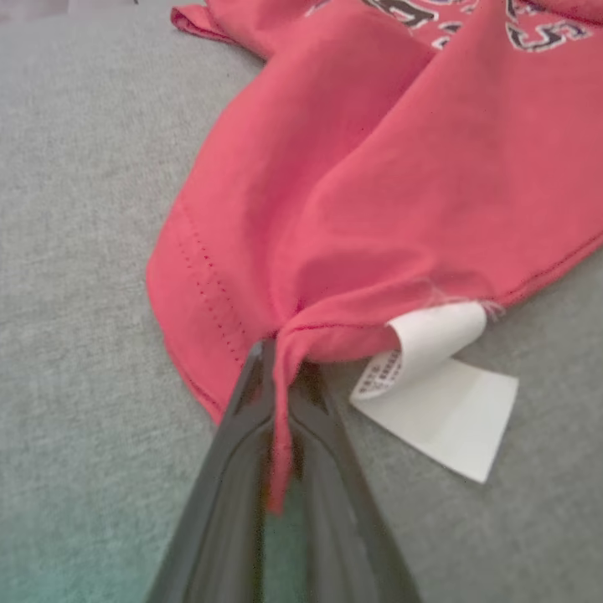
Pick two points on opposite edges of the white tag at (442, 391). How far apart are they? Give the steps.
True size ~ 3.7 cm
Edge pixels: (414, 445), (485, 312)
Size in pixels = sqrt((485 - 414)**2 + (445 - 312)**2) = 151 px
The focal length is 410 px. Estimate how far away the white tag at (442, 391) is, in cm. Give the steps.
Depth = focal length * true size / size in pixels = 410 * 3.7 / 151 = 10.0 cm
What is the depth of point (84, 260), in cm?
11.6
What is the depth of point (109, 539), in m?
0.080
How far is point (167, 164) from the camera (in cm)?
14.1
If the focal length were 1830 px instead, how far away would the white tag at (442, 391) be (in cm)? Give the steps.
Depth = focal length * true size / size in pixels = 1830 * 3.7 / 151 = 44.8 cm
